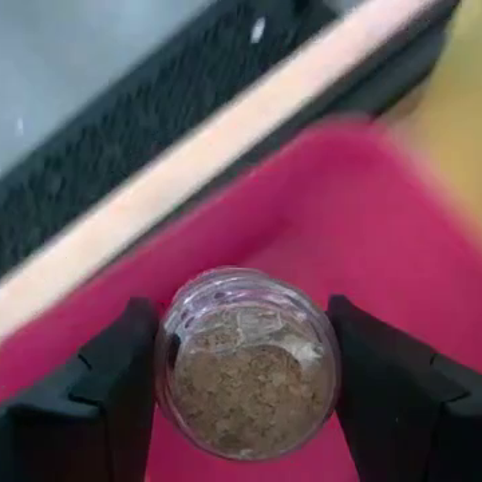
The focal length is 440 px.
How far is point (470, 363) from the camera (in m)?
0.124
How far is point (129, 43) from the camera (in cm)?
122.4
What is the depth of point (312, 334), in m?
0.082
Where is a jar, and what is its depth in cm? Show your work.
Pixel: (245, 342)
Opposite edges: (155, 364), (338, 364)
Size in pixels = 338 - 155 = 183 px
Actual size ≈ 3.5 cm
Depth = focal length · actual size / size in pixels = 440 · 3.5 / 183 = 8.4 cm
